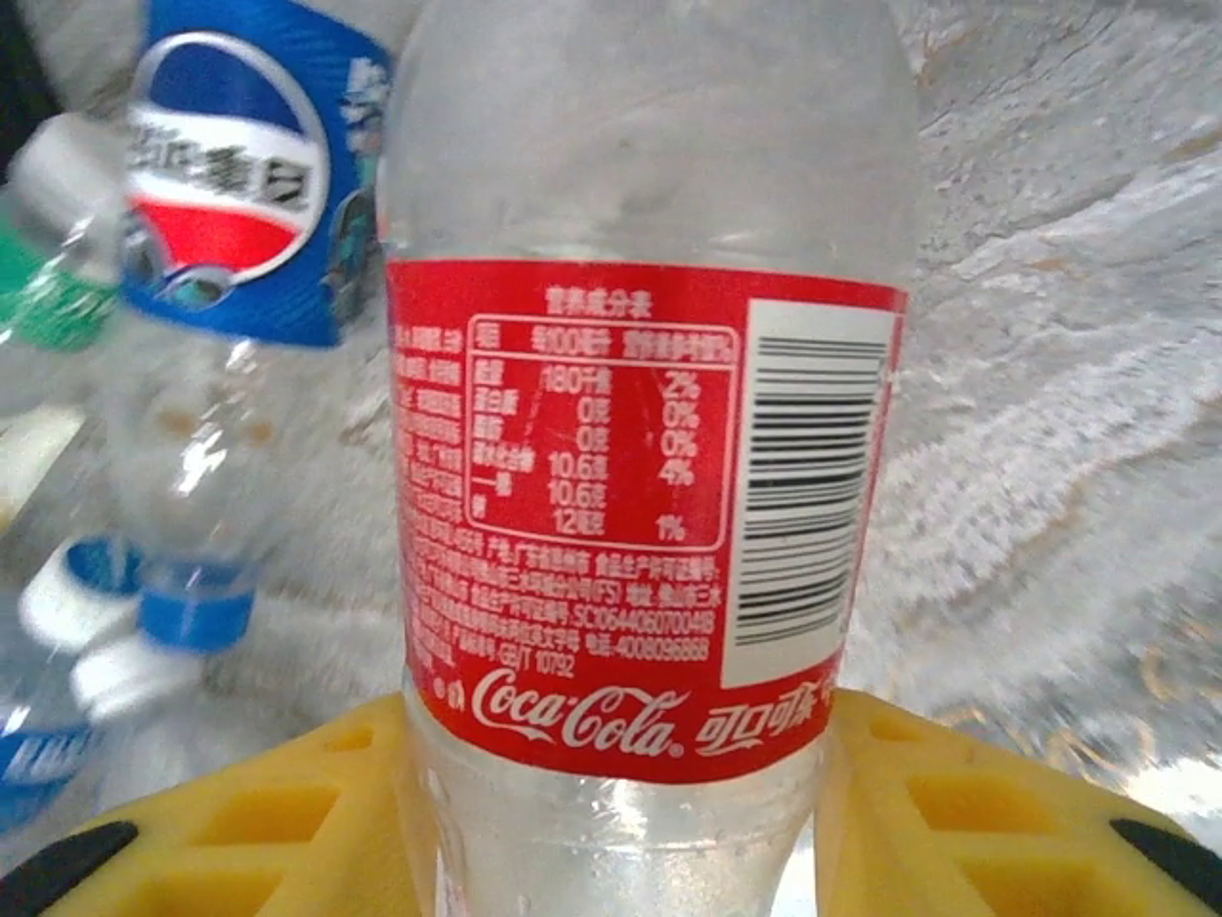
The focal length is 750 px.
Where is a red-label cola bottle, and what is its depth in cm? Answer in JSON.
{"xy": [646, 220], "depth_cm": 5.8}
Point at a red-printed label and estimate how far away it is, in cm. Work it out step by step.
Position in the image: (638, 444)
Edge pixels: (616, 775), (647, 266)
Size in the image = √((647 − 616)² + (775 − 266)²) = 510 px
Real size ≈ 4.3 cm
Distance from the camera = focal length × real size ÷ size in the image = 750 × 4.3 ÷ 510 = 6.3 cm
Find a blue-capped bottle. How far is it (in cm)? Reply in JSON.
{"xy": [256, 96], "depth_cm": 16.4}
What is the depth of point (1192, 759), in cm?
16.9
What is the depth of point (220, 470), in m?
0.189
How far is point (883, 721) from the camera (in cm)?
8.0
